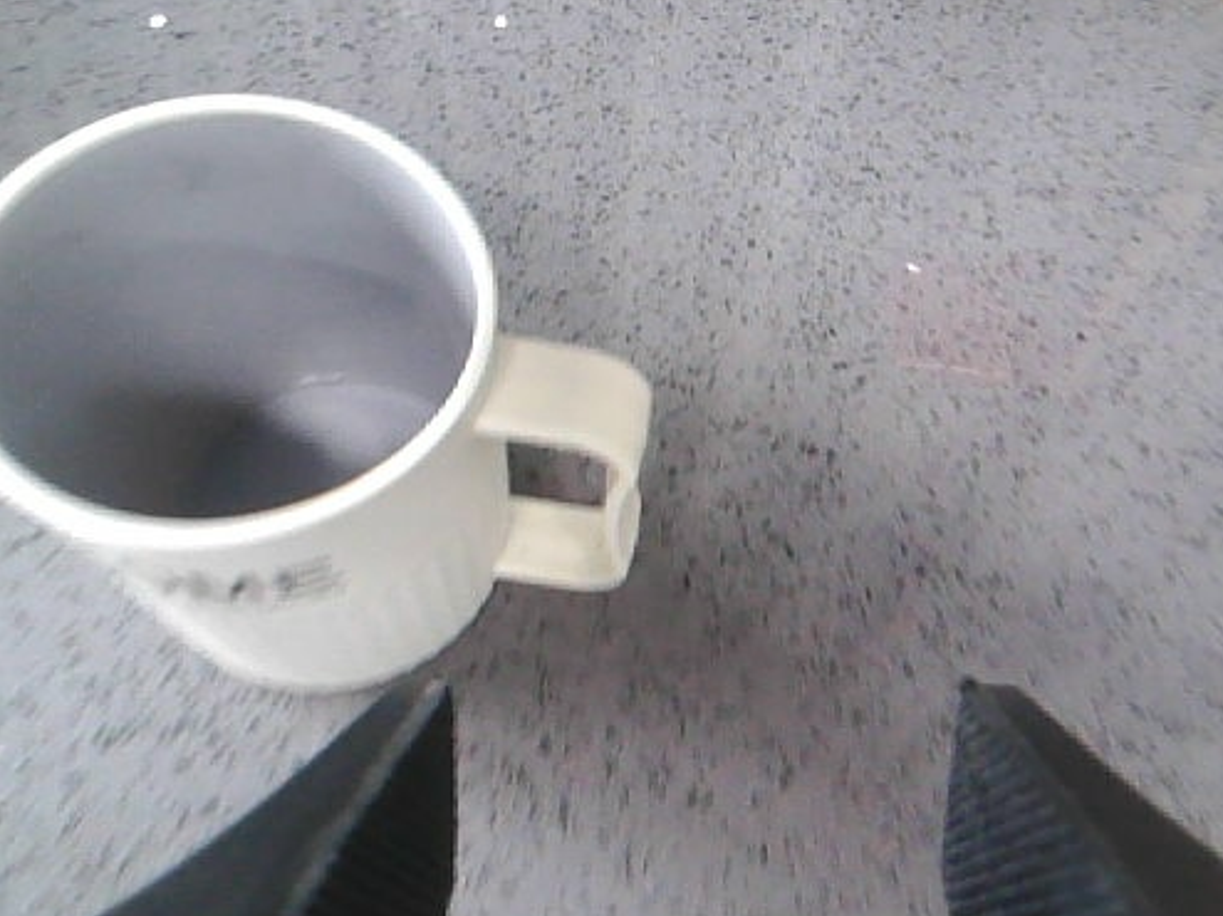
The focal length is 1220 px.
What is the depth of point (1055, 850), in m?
0.088
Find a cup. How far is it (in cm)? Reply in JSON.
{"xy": [216, 347], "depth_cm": 25.4}
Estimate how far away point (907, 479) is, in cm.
30.1
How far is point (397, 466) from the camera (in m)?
0.186
